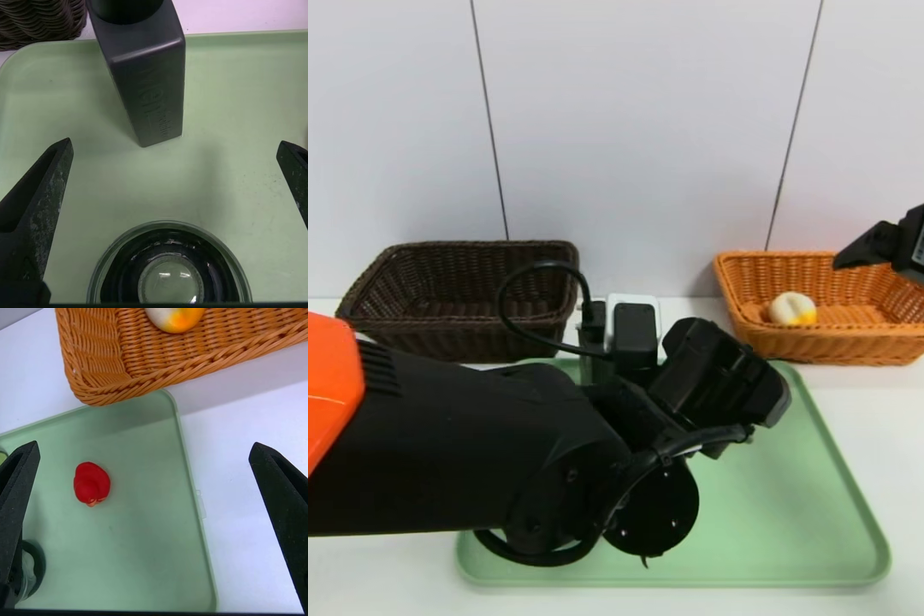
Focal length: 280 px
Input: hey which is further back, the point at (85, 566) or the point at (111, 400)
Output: point at (85, 566)
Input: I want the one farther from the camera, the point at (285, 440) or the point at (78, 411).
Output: point at (78, 411)
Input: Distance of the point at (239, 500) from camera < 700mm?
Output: Yes.
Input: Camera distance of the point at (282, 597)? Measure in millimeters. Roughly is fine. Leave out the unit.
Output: 286
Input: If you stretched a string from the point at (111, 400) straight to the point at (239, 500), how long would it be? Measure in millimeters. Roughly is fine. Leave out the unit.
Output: 168
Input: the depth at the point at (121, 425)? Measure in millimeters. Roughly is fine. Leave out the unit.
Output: 342
